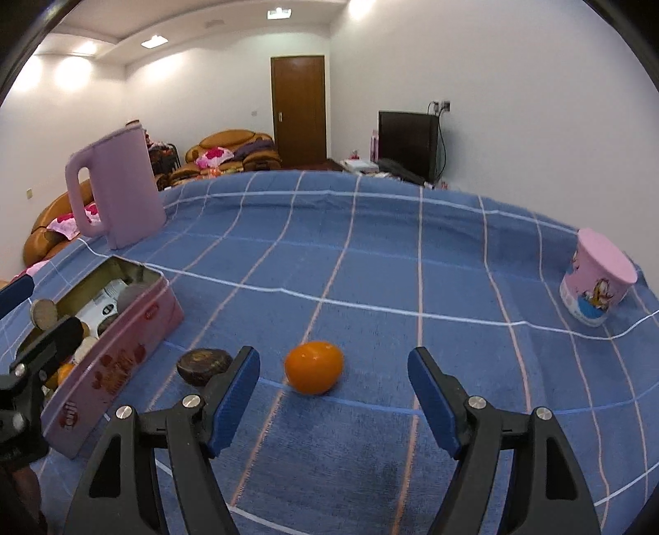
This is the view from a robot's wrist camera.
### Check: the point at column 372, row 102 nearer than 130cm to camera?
No.

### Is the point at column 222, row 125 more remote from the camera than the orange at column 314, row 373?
Yes.

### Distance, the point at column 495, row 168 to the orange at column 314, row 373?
From the point at column 495, row 168 to the orange at column 314, row 373 it is 1327mm.

